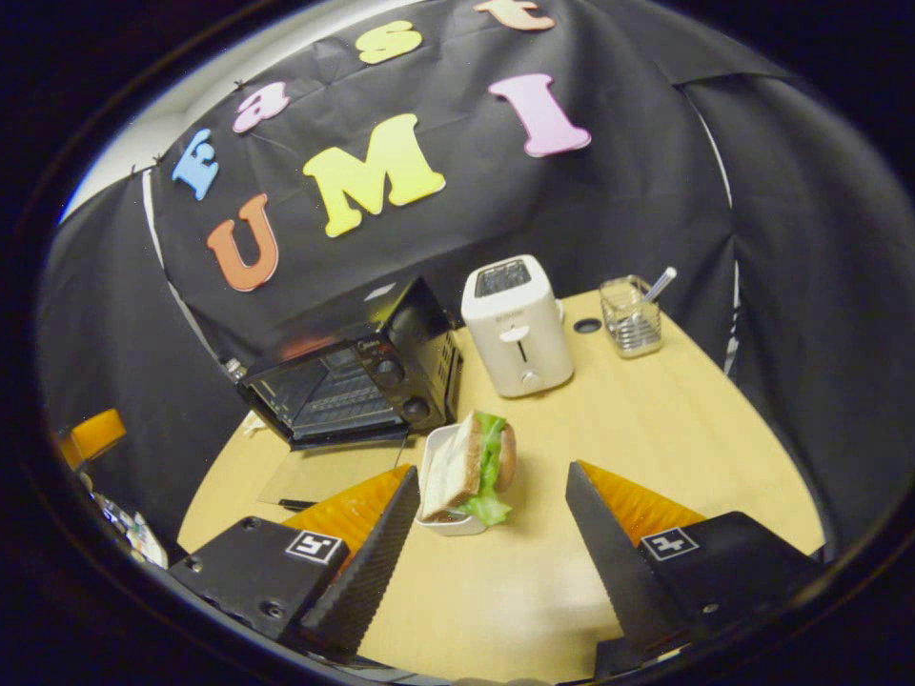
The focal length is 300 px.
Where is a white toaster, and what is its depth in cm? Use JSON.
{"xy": [509, 308], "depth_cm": 36.5}
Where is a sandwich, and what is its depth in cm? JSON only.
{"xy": [471, 465], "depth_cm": 22.3}
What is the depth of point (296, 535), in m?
0.064
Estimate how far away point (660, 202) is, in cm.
57.2
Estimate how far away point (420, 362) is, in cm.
39.6
